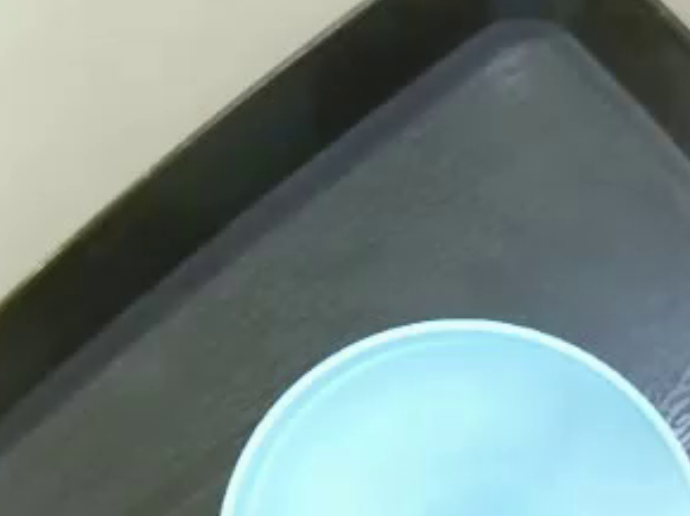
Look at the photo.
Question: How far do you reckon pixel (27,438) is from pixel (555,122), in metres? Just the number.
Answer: 0.199

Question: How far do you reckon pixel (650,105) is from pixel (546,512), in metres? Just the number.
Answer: 0.136

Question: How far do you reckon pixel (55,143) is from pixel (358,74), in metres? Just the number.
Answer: 0.118

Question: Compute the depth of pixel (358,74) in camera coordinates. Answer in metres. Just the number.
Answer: 0.258

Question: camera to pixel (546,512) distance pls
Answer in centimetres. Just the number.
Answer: 16.8

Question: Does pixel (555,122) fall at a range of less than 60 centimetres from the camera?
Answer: yep

